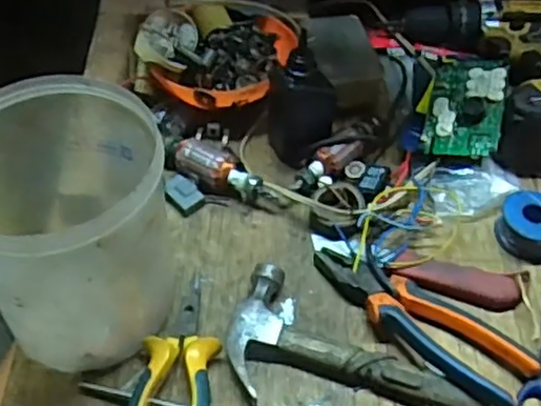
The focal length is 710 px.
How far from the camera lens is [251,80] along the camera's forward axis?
0.681 metres

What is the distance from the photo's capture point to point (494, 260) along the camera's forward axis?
60.8 centimetres

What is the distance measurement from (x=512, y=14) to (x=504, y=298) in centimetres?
33.2

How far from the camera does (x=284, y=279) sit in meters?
0.591

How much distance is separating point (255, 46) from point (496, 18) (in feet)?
0.882

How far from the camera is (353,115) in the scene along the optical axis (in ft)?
2.317

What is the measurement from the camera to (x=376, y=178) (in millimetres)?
645

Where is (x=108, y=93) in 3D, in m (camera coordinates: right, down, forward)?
(-0.111, -0.076, 0.489)

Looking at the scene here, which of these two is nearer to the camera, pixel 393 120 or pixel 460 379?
pixel 460 379

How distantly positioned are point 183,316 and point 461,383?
217 mm

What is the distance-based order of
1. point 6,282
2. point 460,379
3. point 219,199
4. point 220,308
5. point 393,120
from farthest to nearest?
point 393,120, point 219,199, point 220,308, point 460,379, point 6,282

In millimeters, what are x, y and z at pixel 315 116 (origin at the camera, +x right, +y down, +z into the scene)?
(42, -81, 652)

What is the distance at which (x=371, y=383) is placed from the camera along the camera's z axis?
53.0cm

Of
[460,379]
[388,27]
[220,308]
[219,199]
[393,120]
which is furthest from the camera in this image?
[388,27]

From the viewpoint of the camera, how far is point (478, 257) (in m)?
0.612

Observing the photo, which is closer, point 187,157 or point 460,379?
point 460,379

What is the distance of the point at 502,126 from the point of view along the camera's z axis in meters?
0.631

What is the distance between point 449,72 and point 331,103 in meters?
0.127

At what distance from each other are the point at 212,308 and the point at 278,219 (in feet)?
0.346

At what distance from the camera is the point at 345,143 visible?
65.6 centimetres

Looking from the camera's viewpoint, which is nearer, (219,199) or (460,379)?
(460,379)

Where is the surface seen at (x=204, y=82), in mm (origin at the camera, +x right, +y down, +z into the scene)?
(-64, -116, 679)

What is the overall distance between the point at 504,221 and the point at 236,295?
239 millimetres
